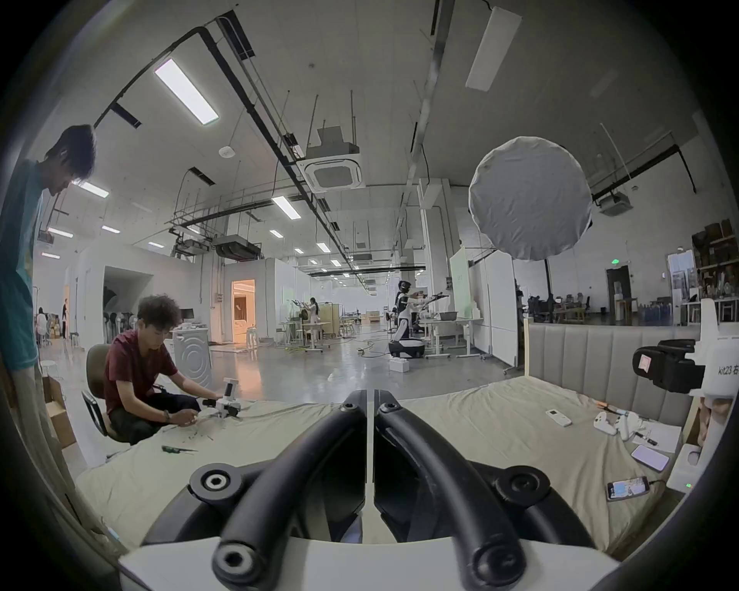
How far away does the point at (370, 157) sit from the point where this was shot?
204.8 in.

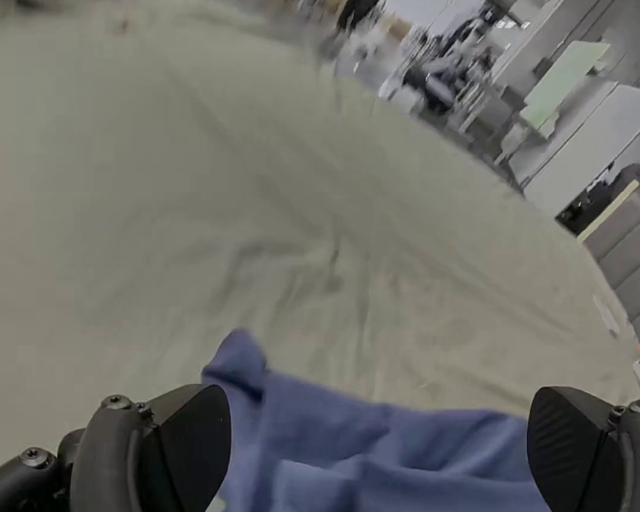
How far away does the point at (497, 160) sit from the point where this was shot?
143.9 in.

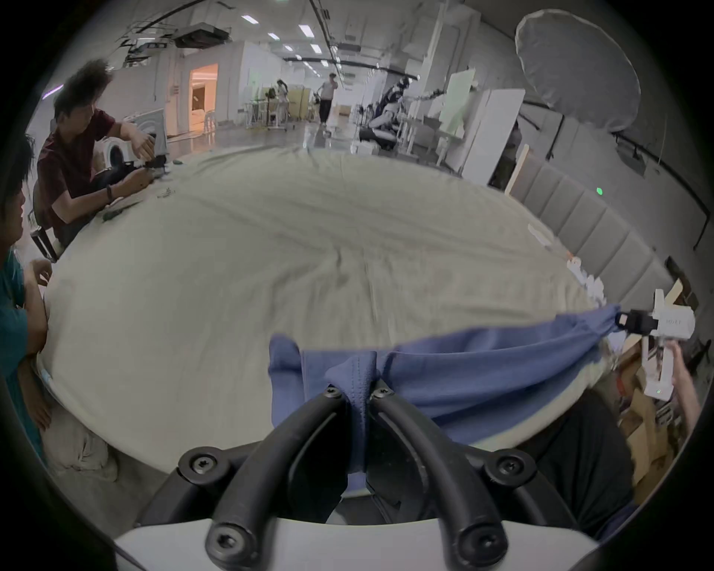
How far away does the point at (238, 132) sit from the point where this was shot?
141.4 in.

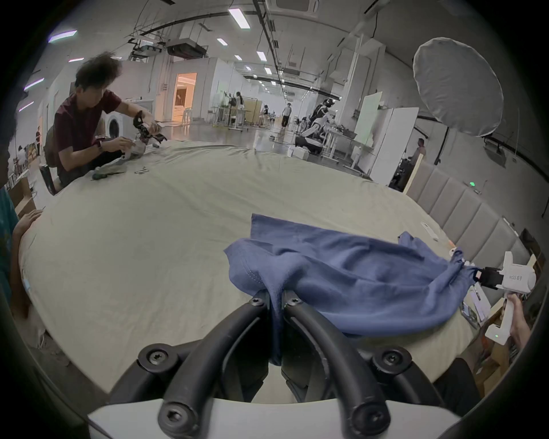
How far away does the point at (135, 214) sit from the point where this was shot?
11.5 in.

